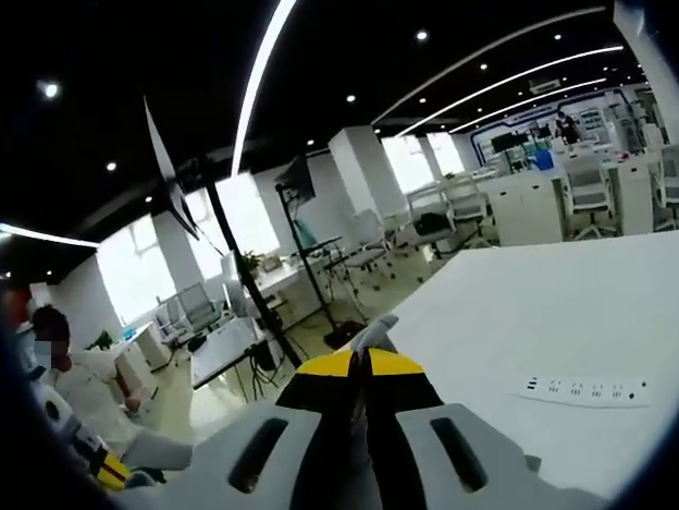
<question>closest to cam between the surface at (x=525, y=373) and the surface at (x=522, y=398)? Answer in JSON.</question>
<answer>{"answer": "surface at (x=522, y=398)"}</answer>
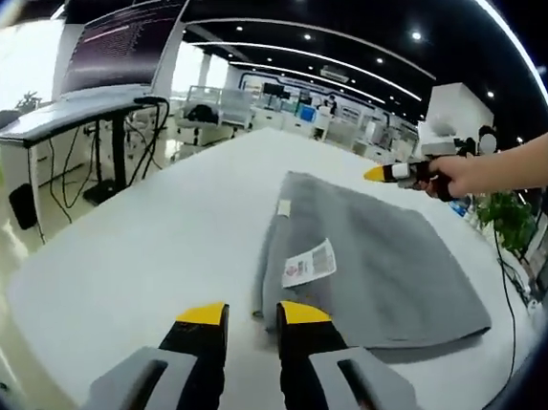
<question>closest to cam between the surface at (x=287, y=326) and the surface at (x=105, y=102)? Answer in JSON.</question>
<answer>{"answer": "surface at (x=287, y=326)"}</answer>
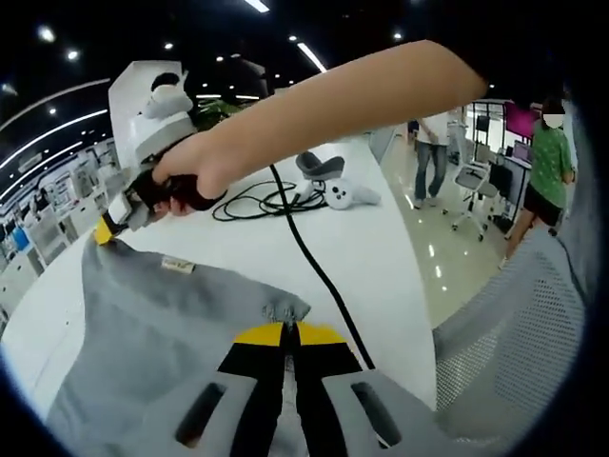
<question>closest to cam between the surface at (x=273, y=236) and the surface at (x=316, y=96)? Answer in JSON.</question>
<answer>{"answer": "surface at (x=316, y=96)"}</answer>
